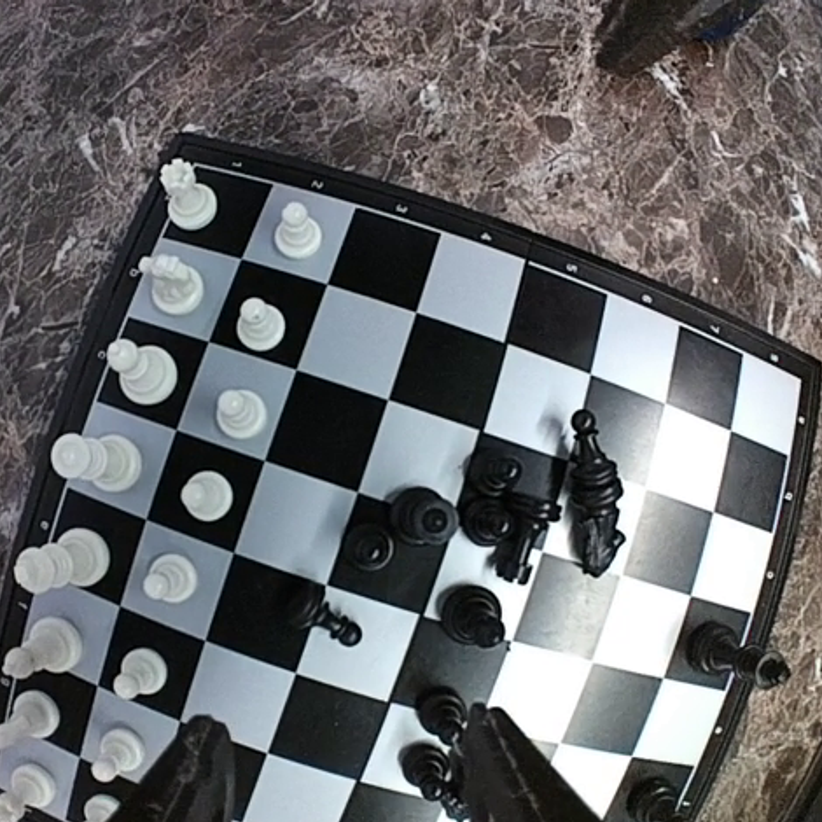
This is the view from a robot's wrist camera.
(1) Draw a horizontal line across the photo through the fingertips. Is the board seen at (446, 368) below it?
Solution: no
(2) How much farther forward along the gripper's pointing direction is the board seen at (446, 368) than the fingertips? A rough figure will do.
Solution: around 0.12 m
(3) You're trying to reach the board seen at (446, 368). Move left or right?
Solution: right
